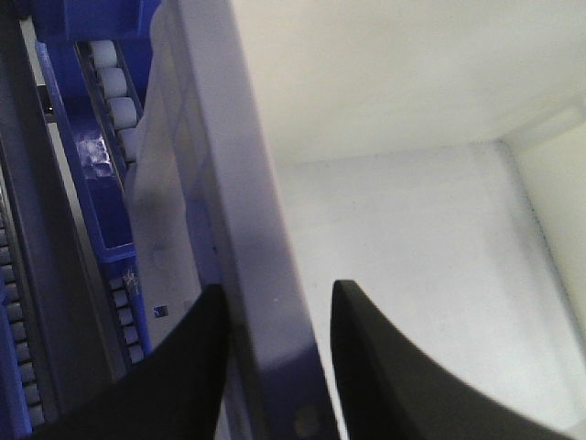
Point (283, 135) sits 27.4 cm from the camera.
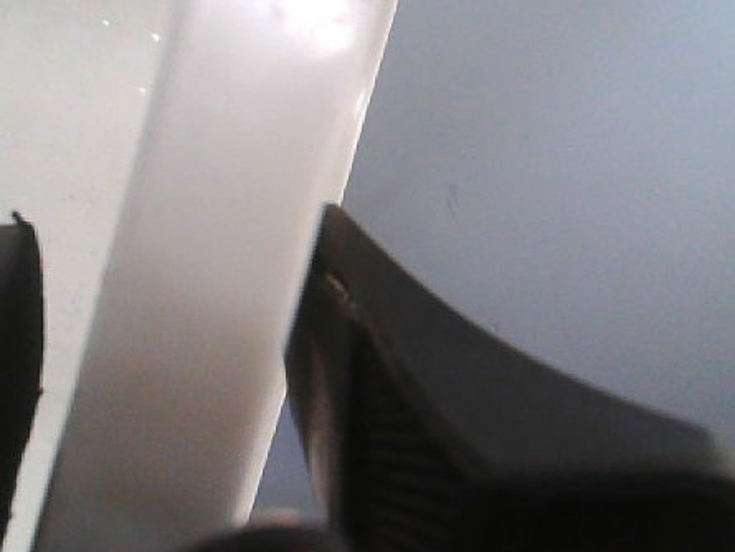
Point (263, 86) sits 8.9 cm from the camera.
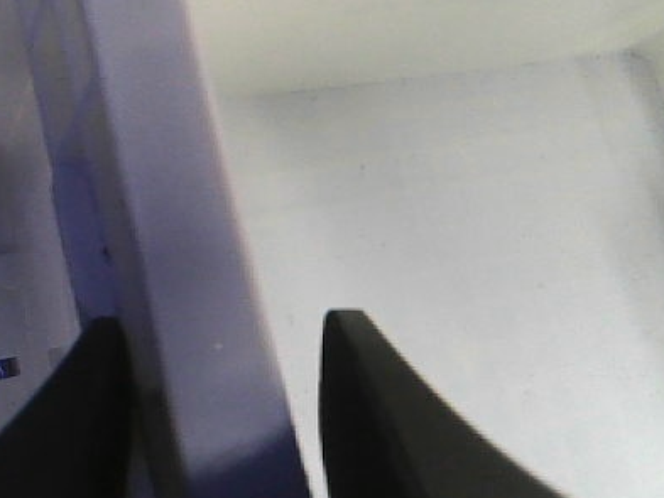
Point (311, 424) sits 30.4 cm from the camera.
